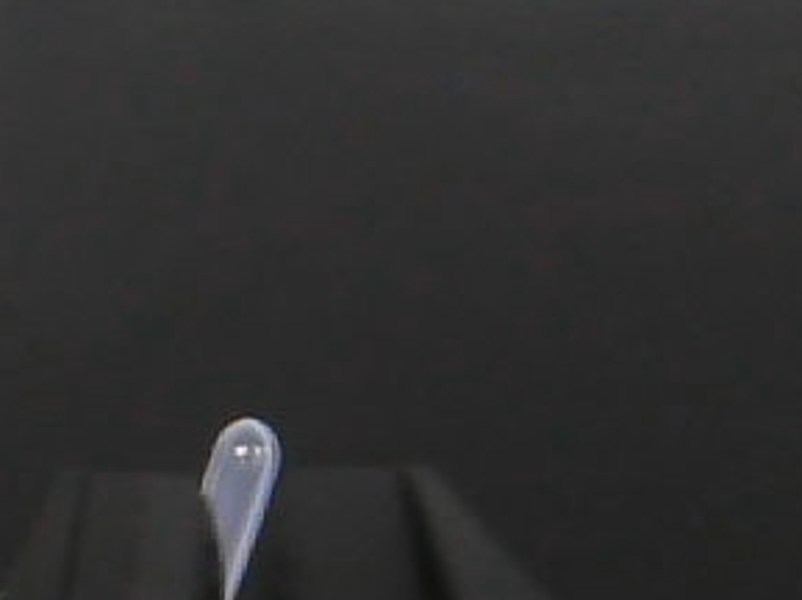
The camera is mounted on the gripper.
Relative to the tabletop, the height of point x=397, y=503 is 215 millimeters.
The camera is 302 millimeters above the tabletop.
